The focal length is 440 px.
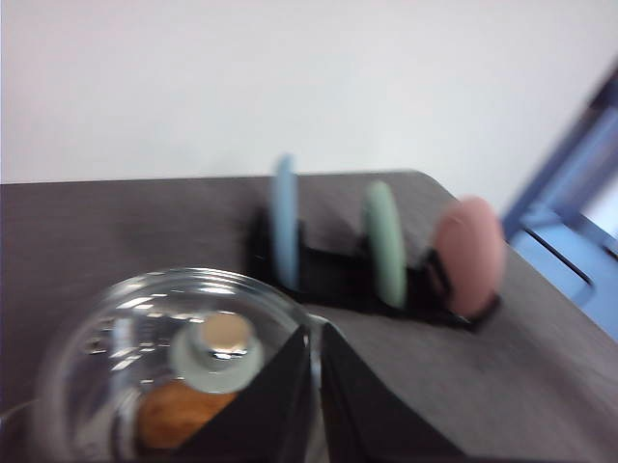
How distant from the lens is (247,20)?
2.265ft

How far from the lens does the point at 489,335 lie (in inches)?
30.13

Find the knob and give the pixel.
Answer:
(220, 350)

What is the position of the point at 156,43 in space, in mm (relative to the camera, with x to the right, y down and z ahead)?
(-240, -273, 642)

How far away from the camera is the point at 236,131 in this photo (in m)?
0.827

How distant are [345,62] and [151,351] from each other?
0.640 m

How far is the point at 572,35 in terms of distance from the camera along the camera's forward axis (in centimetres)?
116.4

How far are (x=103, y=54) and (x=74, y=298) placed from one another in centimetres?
33.8

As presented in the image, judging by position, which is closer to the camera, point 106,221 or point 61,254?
point 61,254

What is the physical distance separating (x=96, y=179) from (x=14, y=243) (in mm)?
189

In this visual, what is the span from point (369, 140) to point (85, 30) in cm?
63.0

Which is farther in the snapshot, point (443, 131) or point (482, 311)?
point (443, 131)

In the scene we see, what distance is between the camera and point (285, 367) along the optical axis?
3.88 inches

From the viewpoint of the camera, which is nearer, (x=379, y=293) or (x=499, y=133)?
(x=379, y=293)

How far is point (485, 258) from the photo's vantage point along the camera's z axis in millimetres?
627

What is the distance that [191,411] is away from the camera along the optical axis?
0.383 m

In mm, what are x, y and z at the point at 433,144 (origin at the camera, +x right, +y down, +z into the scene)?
(303, -236, 1193)

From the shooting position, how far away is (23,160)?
65.3 cm
